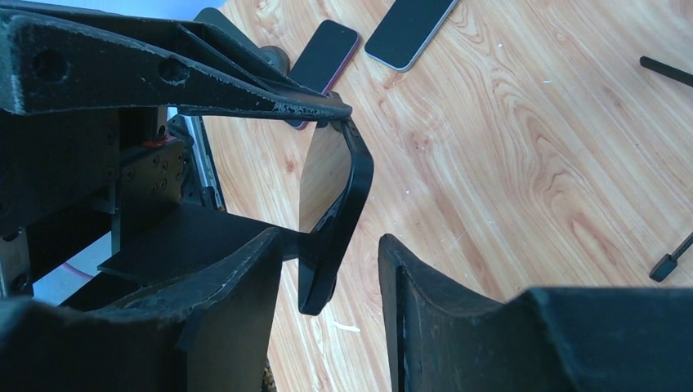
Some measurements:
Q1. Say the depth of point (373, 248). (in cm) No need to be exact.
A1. Close to 39 cm.

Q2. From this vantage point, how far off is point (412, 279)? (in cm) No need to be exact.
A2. I'd say 9 cm.

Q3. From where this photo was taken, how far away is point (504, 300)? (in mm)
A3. About 320 mm.

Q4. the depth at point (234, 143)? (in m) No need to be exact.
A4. Depth: 0.51 m.

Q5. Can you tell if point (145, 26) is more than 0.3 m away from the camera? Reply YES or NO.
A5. NO

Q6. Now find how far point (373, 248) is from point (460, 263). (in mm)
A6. Estimated: 92 mm.

